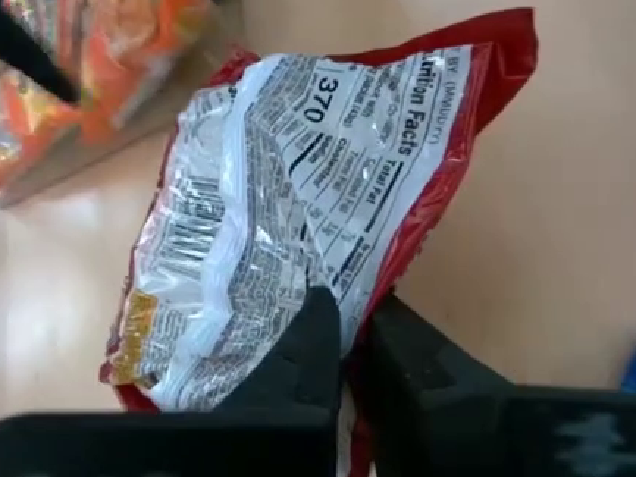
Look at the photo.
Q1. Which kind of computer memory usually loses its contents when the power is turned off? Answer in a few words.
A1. RAM (random-access memory)

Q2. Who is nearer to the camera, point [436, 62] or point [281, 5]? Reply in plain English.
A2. The nearer to the camera, of point [436, 62] and point [281, 5], is point [436, 62].

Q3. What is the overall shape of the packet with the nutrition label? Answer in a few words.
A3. Roughly rectangular, with crumpled edges

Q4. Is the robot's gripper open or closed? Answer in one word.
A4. Closed

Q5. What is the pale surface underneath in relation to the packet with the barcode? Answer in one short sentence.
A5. The pale surface is under the packet with the barcode.

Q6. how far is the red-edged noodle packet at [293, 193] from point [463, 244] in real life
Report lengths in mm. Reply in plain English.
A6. As the crow flies, point [463, 244] to the red-edged noodle packet at [293, 193] is 81mm.

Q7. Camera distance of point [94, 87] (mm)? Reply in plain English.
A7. From the viewpoint of this photo, point [94, 87] is 241mm away.

